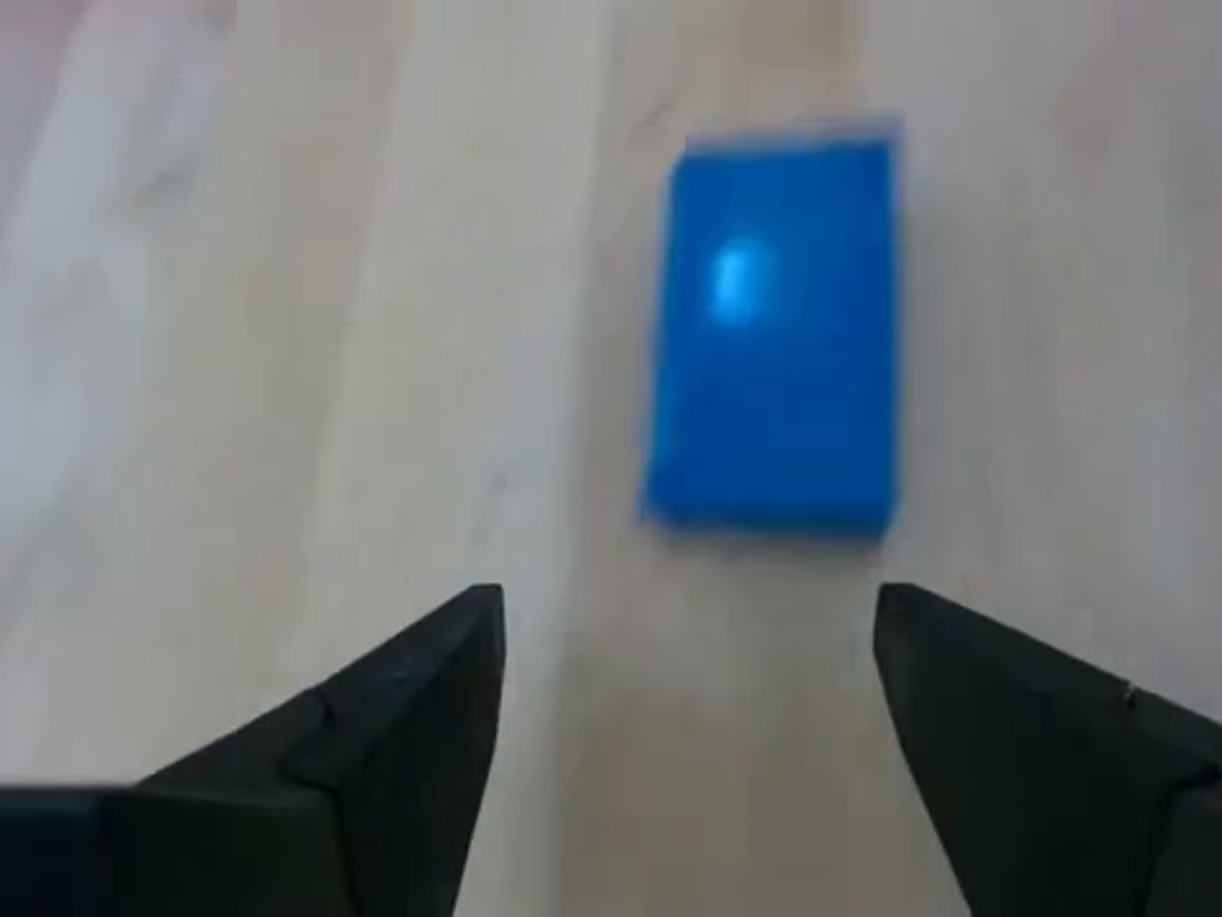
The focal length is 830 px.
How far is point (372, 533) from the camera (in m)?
0.141
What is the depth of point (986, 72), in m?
0.140
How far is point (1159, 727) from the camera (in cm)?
6.6
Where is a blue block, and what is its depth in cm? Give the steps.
Location: (775, 360)
Opposite edges: (660, 337), (897, 337)
Size in the image = 897 - 660 = 237 px
True size ≈ 3.2 cm
Distance from the camera = focal length × true size / size in the image = 830 × 3.2 / 237 = 11.2 cm
